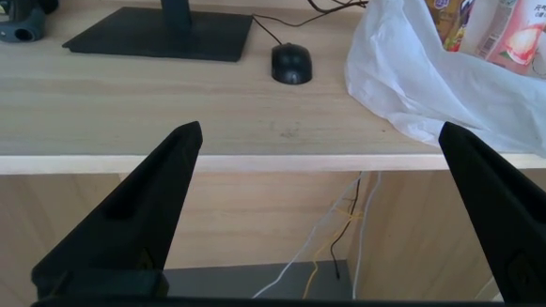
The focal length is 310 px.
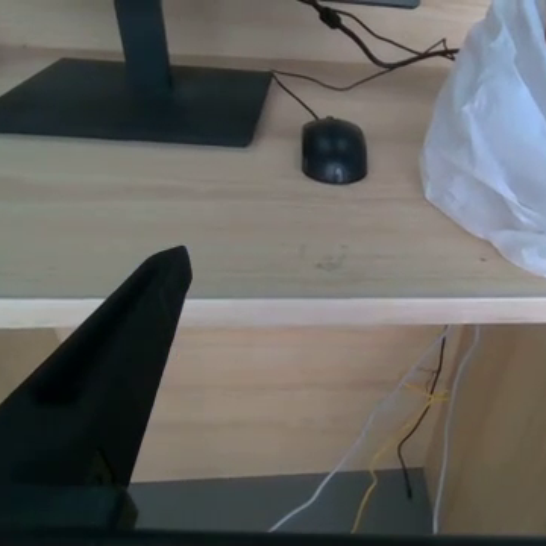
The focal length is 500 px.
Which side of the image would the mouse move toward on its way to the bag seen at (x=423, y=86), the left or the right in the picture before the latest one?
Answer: right
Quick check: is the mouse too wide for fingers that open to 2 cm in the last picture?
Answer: yes
